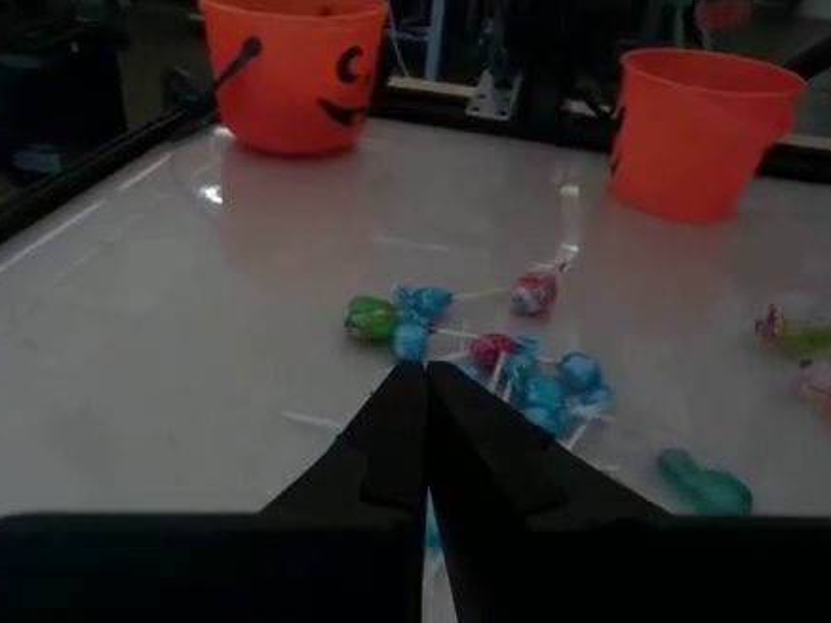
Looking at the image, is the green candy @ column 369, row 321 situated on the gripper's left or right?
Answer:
Left.
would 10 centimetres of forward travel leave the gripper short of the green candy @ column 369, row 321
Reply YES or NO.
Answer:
YES.
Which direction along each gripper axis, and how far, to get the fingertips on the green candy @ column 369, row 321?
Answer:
Left by 1.5 centimetres, down by 8.8 centimetres, forward by 23.6 centimetres.
